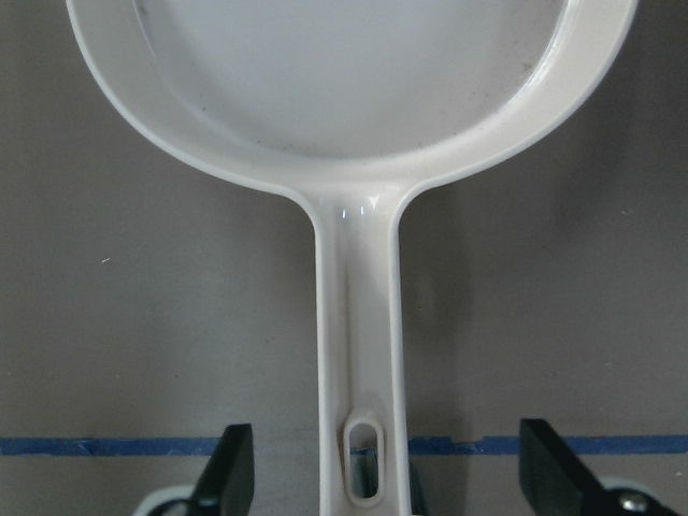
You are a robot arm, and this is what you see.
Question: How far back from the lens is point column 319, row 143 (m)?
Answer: about 0.246 meters

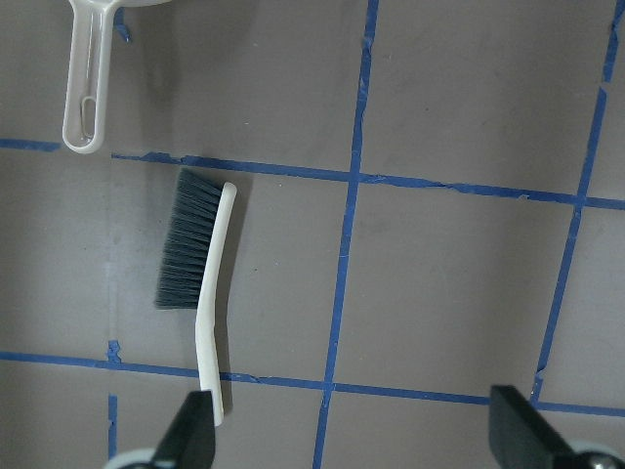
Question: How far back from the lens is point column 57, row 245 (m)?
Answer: about 0.485 meters

